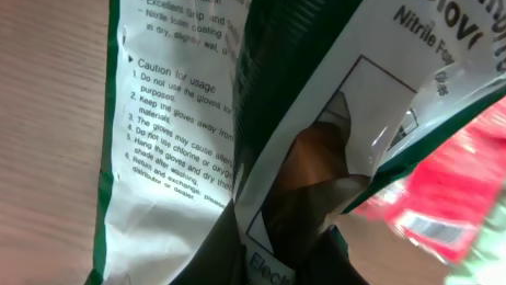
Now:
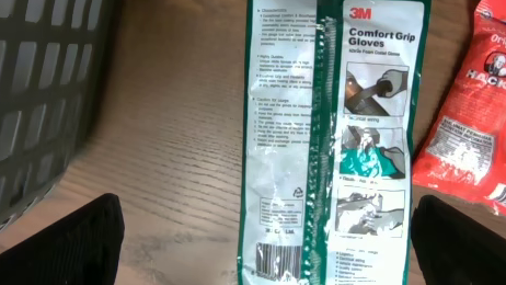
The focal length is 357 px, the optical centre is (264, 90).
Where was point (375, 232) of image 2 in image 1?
hidden
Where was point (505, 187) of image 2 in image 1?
[417, 218]
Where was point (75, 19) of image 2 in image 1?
out of view
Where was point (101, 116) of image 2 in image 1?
out of view
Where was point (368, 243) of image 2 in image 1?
hidden
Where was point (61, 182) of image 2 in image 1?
out of view
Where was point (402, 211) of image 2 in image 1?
hidden
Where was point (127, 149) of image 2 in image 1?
out of view
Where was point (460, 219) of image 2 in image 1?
on the gripper
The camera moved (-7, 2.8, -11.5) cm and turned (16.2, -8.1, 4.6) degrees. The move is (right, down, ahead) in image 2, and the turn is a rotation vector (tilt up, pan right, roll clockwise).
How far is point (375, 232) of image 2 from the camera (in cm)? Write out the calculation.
Match in image 1: hidden, so can't triangulate
Depth: about 27.4 cm
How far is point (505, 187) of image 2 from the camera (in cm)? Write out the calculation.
Match in image 1: (417, 218)
Lens distortion: small
Without the rotation = (417, 218) rotated by (-16.2, 8.1, -4.6) degrees = (531, 348)
Parallax in y = 348 - 187 = 161 px
Pixels from centre = 348 - 90 = 258 px
Depth = (focal length * move down - pixels from centre * move ahead) / parallax = (357 * 2.8 - 258 * (-11.5)) / 161 = (999.6 - (-2967)) / 161 = 3966.6 / 161 = 24.6 cm
